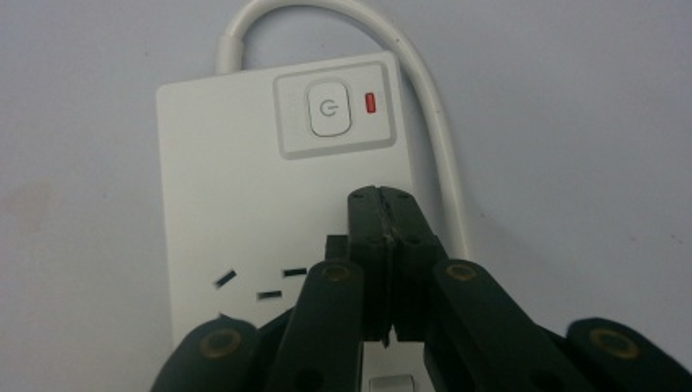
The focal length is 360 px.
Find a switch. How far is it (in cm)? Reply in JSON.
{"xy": [327, 93], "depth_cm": 11.5}
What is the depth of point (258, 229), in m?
0.116
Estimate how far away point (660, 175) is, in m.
0.131
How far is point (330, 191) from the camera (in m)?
0.115
